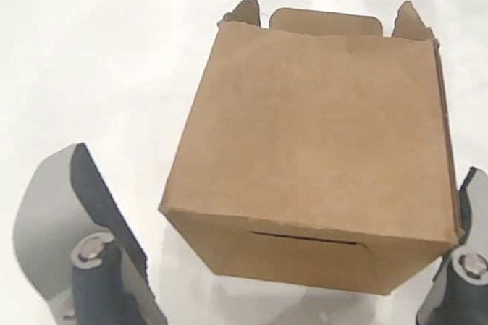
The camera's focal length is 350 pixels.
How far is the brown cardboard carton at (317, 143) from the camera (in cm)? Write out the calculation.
Actual size ≈ 8.0 cm
Edges: (182, 134), (451, 152)
Apparent size = √((451 − 182)² + (152 − 134)²) = 270 px
Distance = focal length × actual size ÷ apparent size = 350 × 8.0 ÷ 270 = 10.4 cm
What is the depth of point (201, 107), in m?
0.110
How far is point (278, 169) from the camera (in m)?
0.099
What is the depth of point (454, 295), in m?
0.077
